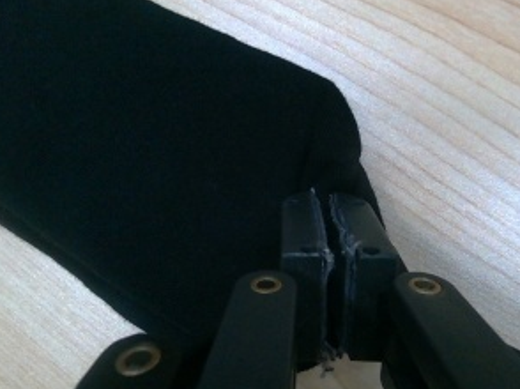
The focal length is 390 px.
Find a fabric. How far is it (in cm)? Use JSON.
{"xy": [126, 133], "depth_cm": 10.9}
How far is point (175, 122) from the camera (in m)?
0.11
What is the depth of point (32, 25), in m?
0.12
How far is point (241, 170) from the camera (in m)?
0.10
